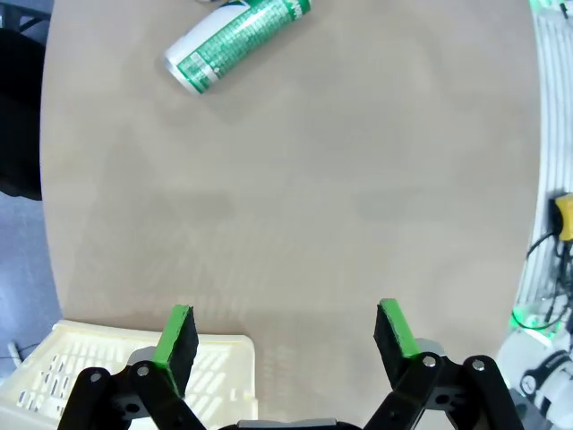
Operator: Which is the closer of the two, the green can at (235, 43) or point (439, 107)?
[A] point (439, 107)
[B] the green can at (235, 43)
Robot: [B]
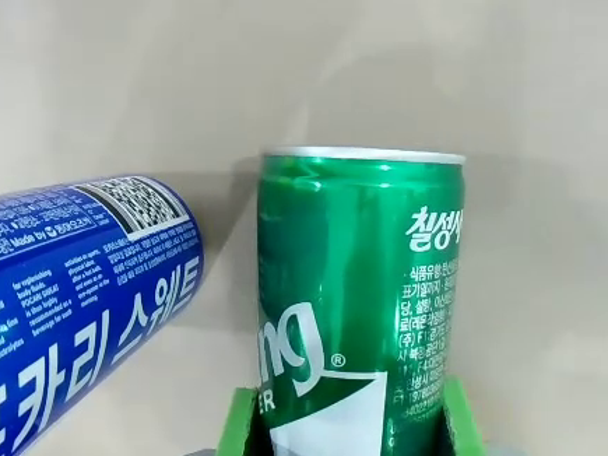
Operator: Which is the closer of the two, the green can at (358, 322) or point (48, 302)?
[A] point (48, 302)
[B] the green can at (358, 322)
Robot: [A]
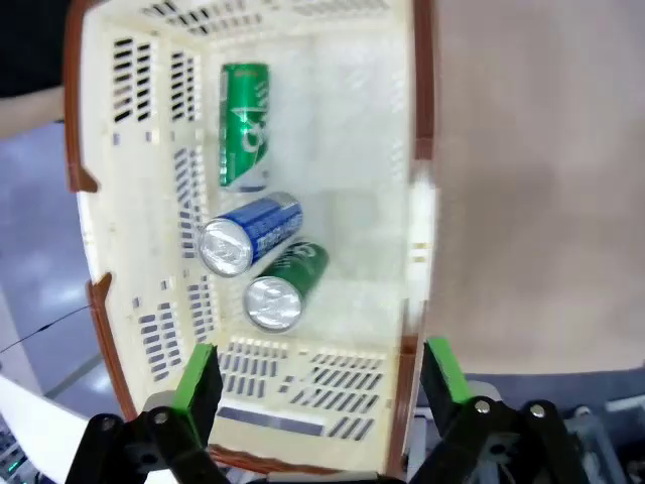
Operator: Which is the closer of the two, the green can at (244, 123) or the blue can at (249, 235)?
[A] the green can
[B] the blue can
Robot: [B]
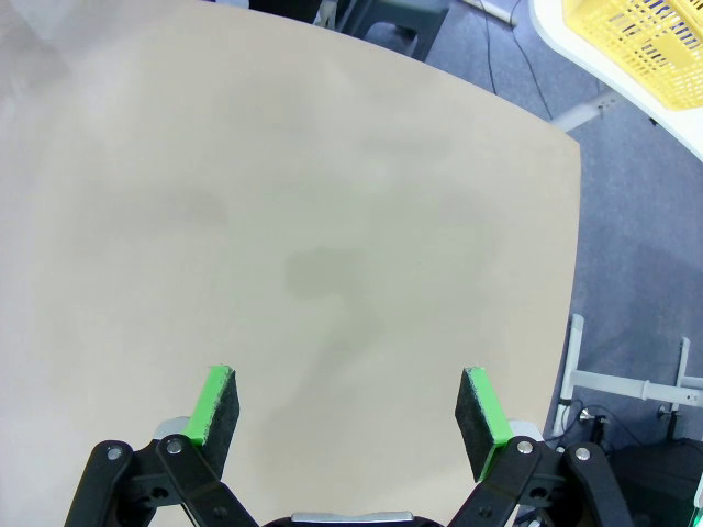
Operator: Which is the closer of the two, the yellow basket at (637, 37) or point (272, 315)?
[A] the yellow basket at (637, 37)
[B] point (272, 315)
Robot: [B]
